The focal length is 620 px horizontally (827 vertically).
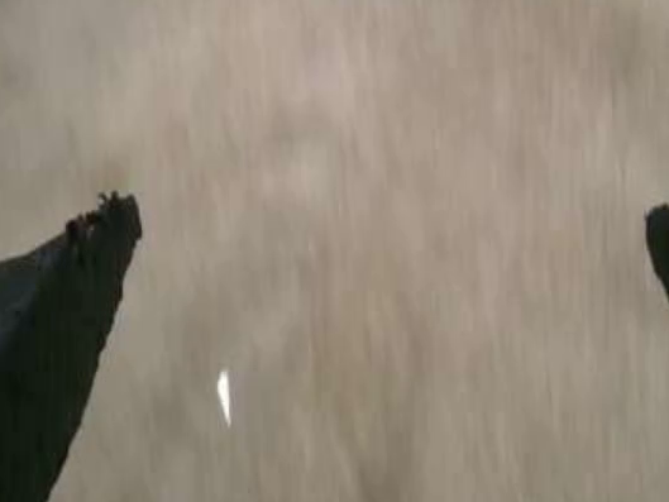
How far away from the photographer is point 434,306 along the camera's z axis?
28.8 centimetres

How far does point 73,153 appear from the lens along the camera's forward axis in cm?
37.4

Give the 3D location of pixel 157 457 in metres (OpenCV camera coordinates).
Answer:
(-0.080, 0.070, 0.280)

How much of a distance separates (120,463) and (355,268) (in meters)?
0.128

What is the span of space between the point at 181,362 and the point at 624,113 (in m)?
0.245

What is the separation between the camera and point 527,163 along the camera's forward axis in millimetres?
314

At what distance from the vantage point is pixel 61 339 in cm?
9.6

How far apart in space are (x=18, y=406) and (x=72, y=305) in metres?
0.018

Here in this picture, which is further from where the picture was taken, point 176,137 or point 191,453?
point 176,137

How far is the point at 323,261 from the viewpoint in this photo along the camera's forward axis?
1.017 feet

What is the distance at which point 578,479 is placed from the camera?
24.5 cm

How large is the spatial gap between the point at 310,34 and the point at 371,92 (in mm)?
58

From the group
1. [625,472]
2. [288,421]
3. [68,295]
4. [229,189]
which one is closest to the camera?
[68,295]

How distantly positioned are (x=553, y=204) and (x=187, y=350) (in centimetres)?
18.7

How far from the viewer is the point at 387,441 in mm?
265

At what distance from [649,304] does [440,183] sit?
0.349 ft

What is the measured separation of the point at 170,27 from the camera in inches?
16.18

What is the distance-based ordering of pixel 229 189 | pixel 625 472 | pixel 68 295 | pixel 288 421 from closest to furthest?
pixel 68 295, pixel 625 472, pixel 288 421, pixel 229 189

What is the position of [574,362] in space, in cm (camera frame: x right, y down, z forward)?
(10.4, 3.6, 26.5)

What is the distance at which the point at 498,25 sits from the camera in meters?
0.360

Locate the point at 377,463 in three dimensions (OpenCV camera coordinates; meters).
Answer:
(0.018, 0.067, 0.262)

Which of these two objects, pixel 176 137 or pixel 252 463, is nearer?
pixel 252 463

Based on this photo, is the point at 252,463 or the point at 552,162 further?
the point at 552,162
